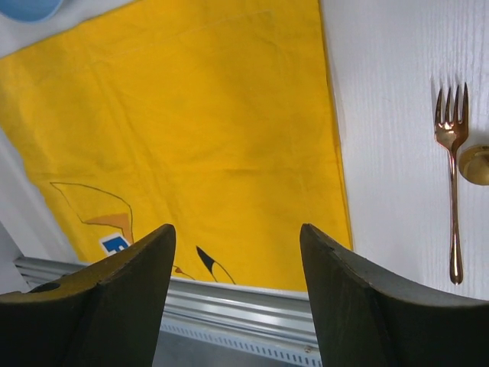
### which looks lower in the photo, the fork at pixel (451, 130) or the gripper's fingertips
the gripper's fingertips

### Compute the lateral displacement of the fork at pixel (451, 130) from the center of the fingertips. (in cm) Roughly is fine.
right by 18

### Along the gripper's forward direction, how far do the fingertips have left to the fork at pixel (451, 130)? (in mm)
114

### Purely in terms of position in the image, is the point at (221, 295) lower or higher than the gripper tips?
lower

